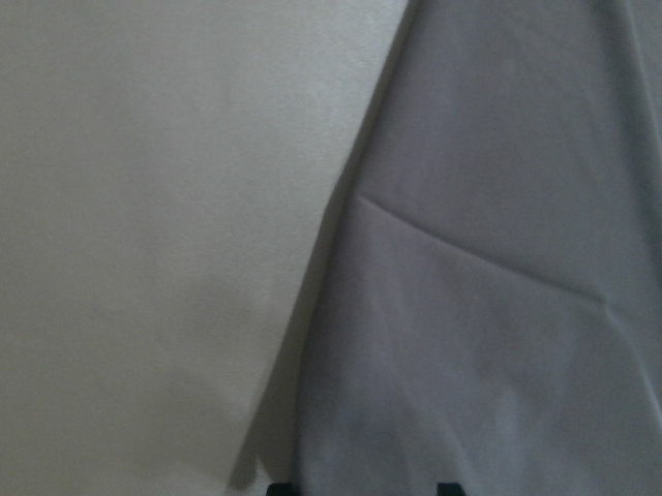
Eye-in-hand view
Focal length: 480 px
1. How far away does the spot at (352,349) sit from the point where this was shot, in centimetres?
The camera is 17.9 cm from the spot at (352,349).
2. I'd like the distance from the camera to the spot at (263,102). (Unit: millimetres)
About 170 mm from the camera.
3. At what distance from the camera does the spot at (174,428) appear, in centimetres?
Approximately 15.2 cm.
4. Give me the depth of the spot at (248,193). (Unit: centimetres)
Its depth is about 16.6 cm.
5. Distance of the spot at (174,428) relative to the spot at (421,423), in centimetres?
I'd say 9.5 cm.
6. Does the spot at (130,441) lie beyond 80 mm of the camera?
Yes
